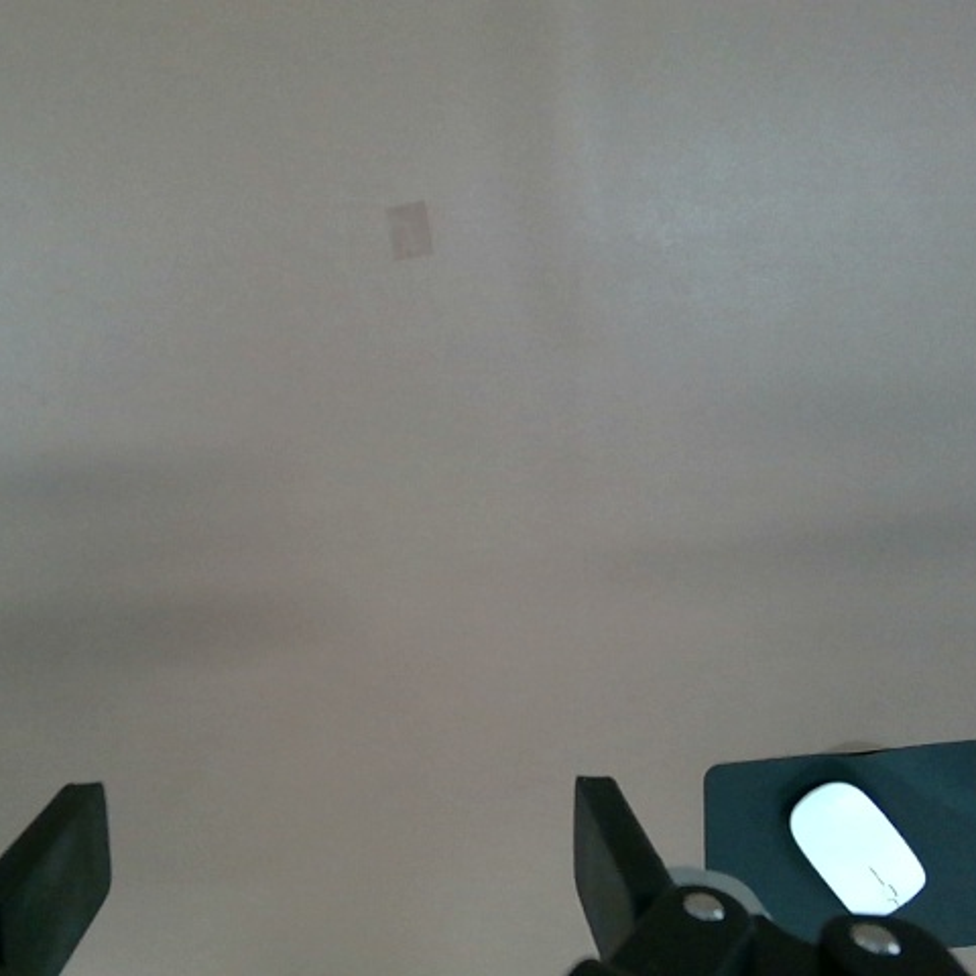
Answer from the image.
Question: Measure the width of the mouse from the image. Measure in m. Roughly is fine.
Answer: Around 0.06 metres

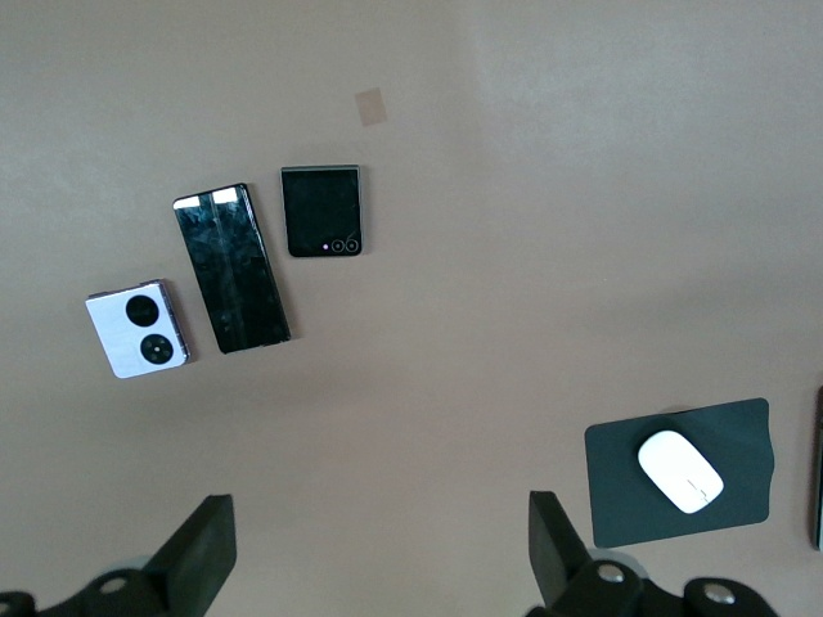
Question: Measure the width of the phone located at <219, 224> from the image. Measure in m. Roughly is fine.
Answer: Around 0.07 metres

